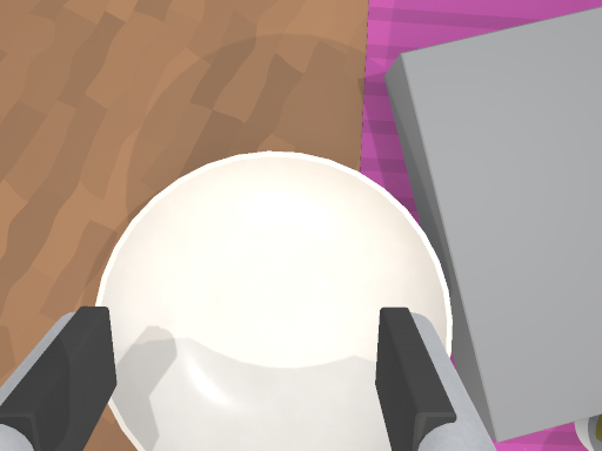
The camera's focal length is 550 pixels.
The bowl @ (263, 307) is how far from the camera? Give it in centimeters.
That's 33.0 cm.
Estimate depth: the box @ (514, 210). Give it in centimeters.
29.5 cm or so.
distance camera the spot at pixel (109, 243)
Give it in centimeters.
33.0 cm or so.
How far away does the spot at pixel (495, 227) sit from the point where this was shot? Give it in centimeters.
Maybe 29.5 cm.
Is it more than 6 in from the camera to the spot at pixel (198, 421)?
Yep.
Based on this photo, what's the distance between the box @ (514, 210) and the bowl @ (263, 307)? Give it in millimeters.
Estimated: 153 mm.
